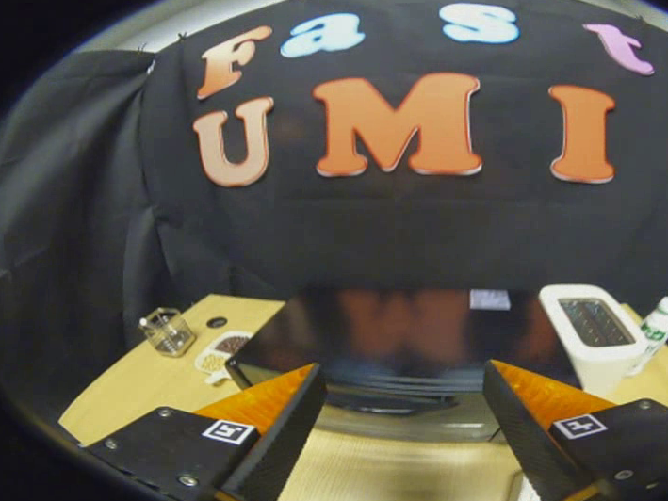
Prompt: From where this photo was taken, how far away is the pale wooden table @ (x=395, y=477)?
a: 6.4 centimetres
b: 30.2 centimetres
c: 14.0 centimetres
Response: b

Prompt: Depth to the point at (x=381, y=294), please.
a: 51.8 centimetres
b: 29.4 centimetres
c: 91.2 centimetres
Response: a

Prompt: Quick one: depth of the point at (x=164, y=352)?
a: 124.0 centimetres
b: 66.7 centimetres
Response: b

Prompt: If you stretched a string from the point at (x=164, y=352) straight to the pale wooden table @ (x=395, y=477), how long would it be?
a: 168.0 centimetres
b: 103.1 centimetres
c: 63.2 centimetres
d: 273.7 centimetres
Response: c

